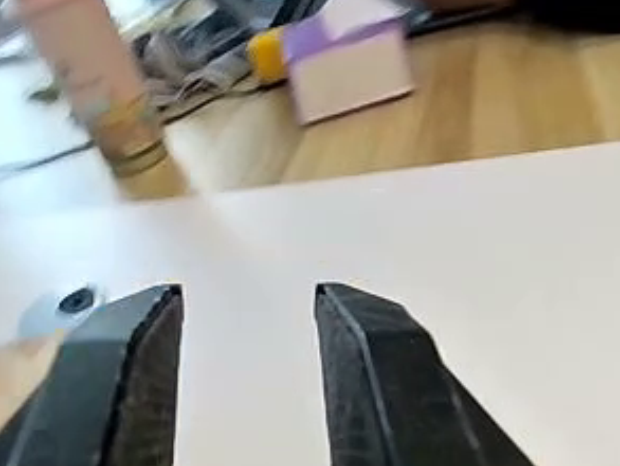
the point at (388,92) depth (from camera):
54.4 cm
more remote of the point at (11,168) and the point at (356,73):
The point at (11,168)
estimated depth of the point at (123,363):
6.8 cm
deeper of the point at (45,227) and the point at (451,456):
The point at (45,227)
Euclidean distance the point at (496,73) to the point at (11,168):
48.8 cm
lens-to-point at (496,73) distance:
55.2 cm
